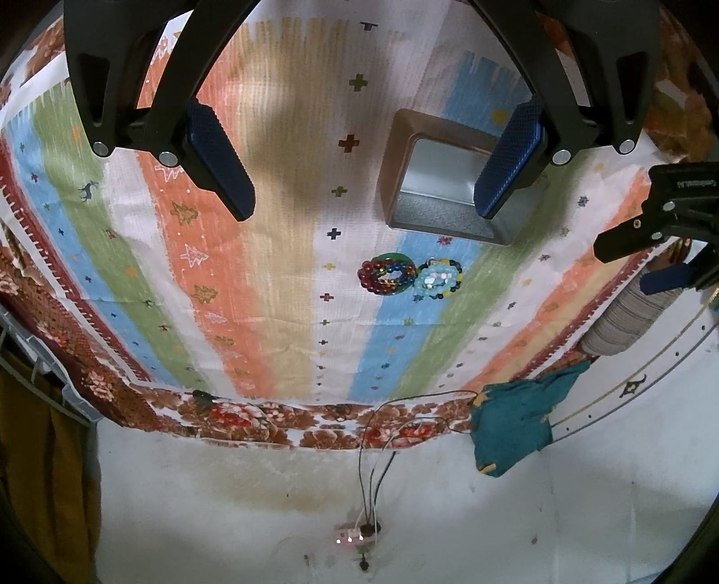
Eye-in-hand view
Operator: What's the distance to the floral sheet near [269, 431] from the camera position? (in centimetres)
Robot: 82.8 centimeters.
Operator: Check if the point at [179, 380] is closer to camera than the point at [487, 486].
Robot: Yes.
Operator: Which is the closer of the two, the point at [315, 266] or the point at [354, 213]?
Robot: The point at [354, 213].
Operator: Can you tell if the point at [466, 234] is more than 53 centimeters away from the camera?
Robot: No.
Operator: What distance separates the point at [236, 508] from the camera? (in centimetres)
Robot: 70.2 centimeters.
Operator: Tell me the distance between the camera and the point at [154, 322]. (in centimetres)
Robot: 43.0 centimeters.
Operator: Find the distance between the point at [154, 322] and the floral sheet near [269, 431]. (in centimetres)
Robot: 58.7 centimeters.
